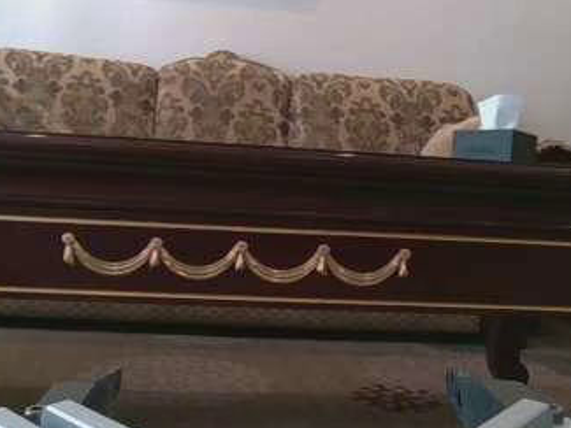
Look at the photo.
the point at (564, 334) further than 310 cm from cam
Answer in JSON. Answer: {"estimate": false}
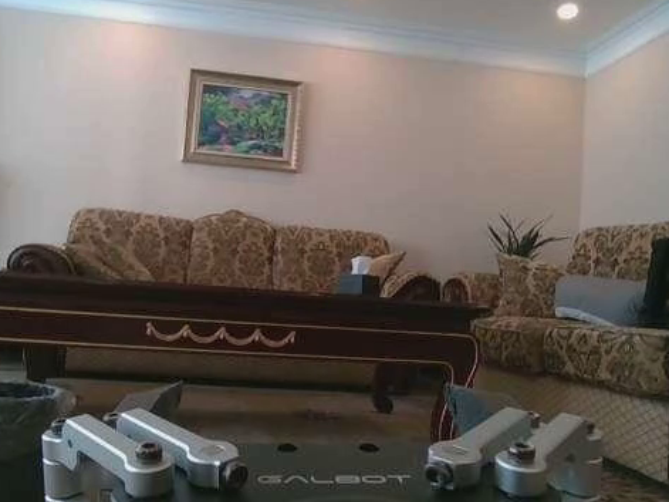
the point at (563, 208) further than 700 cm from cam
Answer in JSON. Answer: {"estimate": false}
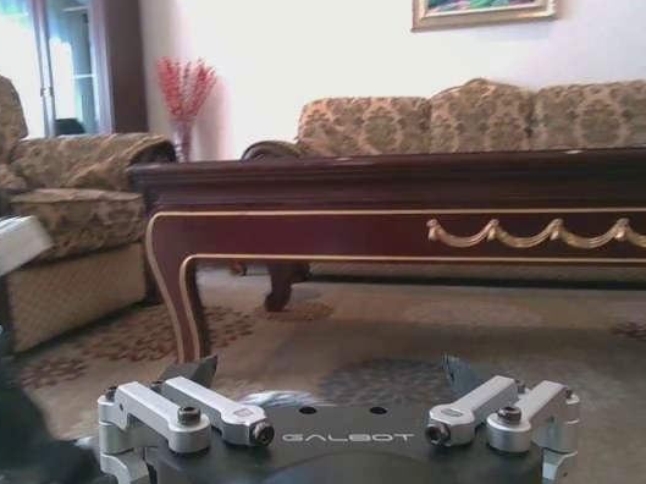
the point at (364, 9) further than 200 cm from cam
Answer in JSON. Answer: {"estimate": true}
